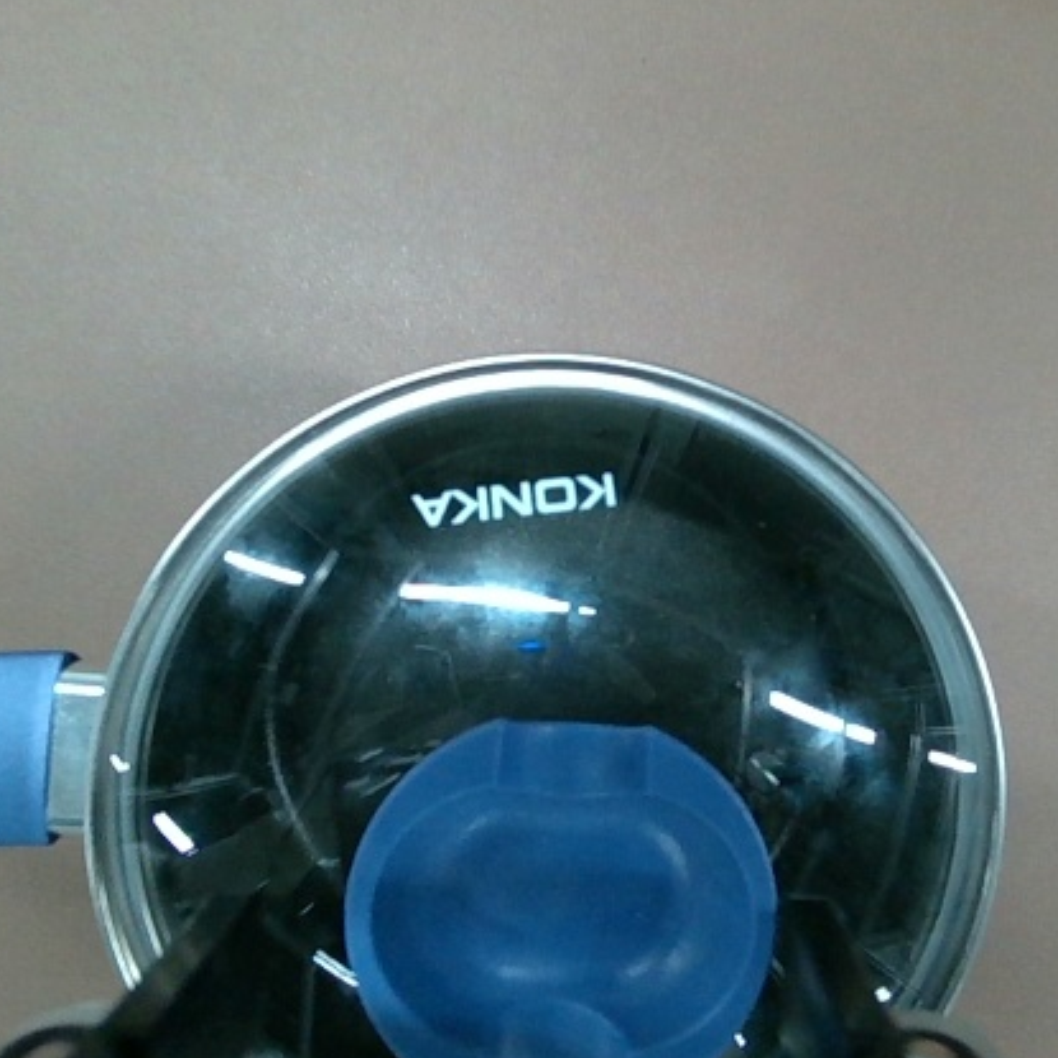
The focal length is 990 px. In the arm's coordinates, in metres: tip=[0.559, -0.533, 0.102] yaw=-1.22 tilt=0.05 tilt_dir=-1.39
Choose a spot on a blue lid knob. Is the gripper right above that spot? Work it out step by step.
Blue lid knob: at (562, 911)
Spot straight below the gripper: (524, 925)
Offset right in the image ≈ 0.006 m
Offset up in the image ≈ 0.015 m
Image right, in the arm's axes = (cos(yaw), sin(yaw)) = (cos(-1.22), sin(-1.22)) = (0.344, -0.939)
Image up, in the arm's axes = (-sin(yaw), cos(yaw)) = (0.939, 0.344)
Move = offset right * image right + offset up * image up = 0.006 * (0.344, -0.939) + 0.015 * (0.939, 0.344) = (0.016, 0.000) m
Goal = tip + move = (0.559, -0.533) + (0.016, 0.000) = (0.575, -0.533) m
Distance to move = sqrt(0.016^2 + 0.000^2) = 0.016 m
Lined up (within 0.02 m)? 0.016 < 0.02, so yes
